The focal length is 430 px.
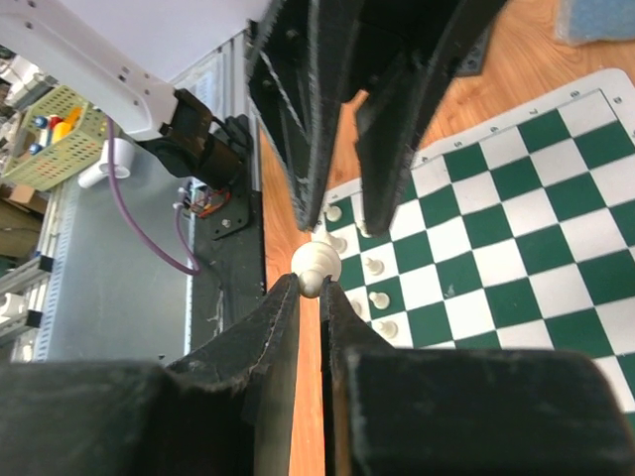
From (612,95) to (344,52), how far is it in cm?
32.9

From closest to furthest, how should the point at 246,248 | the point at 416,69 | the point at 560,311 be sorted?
the point at 416,69, the point at 560,311, the point at 246,248

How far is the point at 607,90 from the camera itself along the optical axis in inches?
14.48

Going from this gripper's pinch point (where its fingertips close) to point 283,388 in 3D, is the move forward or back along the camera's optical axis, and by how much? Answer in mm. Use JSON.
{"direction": "back", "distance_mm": 42}

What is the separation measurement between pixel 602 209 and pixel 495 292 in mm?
107

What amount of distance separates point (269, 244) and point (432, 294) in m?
0.222

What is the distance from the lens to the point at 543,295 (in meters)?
0.339

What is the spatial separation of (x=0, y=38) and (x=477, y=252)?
457 mm

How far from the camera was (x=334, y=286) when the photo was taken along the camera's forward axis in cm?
13.7

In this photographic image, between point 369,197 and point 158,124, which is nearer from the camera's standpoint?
point 369,197

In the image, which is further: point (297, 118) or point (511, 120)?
point (511, 120)

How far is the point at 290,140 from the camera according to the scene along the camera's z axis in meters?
0.198

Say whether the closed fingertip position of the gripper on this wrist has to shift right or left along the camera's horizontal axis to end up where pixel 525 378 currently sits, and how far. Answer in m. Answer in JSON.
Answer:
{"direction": "right", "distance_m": 0.019}

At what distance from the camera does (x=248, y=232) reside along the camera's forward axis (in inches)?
21.92

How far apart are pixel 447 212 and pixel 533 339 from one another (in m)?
0.139

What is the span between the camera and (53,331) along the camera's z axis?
2.419ft

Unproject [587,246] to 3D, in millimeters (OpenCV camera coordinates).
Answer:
(216, 7, 333)

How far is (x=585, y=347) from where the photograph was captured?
310 millimetres

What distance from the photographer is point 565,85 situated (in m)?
0.392

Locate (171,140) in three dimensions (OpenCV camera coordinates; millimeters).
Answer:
(-169, -113, 495)

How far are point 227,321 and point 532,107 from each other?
1.337 feet

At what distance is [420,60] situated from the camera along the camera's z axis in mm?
177

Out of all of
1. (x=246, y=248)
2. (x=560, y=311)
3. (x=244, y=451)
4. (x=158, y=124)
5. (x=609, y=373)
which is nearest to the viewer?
(x=244, y=451)

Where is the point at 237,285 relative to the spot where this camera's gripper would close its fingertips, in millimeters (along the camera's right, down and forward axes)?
(-97, 42, 385)

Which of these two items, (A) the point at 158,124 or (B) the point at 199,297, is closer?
(A) the point at 158,124

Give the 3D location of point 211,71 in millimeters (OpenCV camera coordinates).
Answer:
(-190, -299, 768)

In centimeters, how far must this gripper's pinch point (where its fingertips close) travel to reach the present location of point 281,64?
10.4
